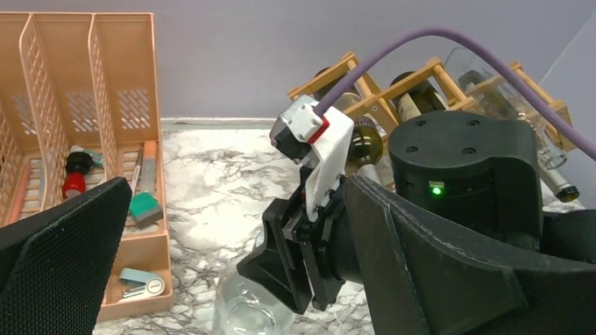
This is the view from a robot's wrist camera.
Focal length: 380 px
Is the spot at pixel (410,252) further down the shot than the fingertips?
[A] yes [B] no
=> [A]
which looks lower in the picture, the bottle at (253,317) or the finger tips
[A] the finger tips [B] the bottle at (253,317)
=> [B]
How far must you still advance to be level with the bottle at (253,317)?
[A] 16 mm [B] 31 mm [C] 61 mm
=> [C]
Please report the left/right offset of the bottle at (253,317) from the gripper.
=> 5 mm right
